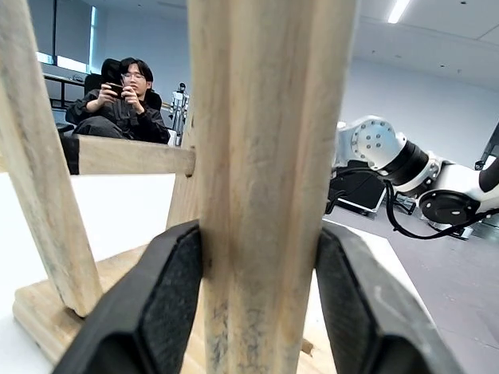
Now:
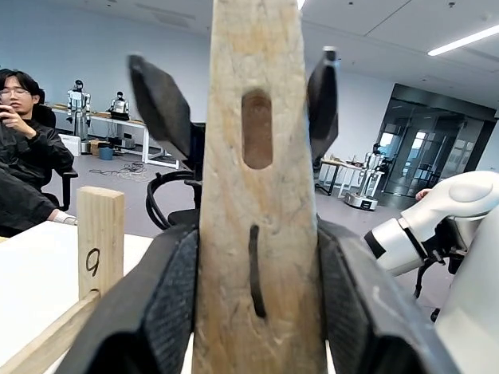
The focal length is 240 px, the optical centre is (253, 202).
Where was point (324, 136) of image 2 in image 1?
moved
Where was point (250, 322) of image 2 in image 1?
moved
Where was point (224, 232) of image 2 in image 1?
moved
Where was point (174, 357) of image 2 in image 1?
on the gripper
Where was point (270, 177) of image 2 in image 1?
moved
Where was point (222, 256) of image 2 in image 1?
moved
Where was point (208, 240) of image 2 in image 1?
moved
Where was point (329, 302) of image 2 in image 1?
on the gripper
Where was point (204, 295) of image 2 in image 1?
moved
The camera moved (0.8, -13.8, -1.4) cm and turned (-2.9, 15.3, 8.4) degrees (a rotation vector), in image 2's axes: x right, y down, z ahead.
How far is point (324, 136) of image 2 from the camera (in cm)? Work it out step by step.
Match in image 1: it moved, so can't triangulate
Depth by eye ≈ 9.2 cm
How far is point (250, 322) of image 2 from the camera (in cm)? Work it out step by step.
Match in image 1: it moved, so can't triangulate
Depth by eye ≈ 7.4 cm
